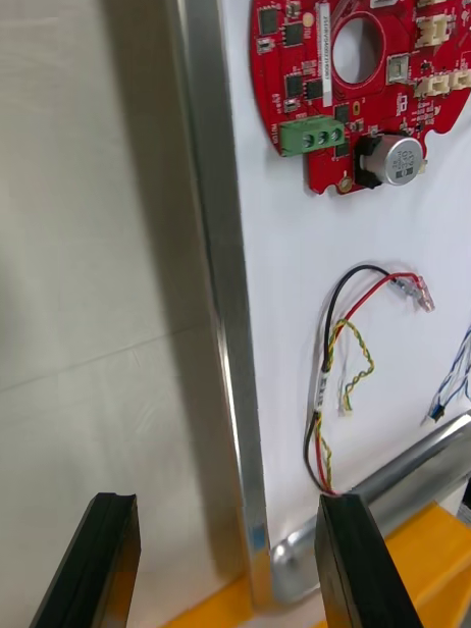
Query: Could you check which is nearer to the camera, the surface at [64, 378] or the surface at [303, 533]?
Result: the surface at [64, 378]
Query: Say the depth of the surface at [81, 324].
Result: 0.128 m
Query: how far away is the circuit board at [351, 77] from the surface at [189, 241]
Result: 0.076 m
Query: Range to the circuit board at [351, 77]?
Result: 0.132 m
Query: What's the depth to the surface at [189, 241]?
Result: 0.137 m
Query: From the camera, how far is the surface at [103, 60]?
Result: 0.102 m
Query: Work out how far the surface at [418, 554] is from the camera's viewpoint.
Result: 0.246 m
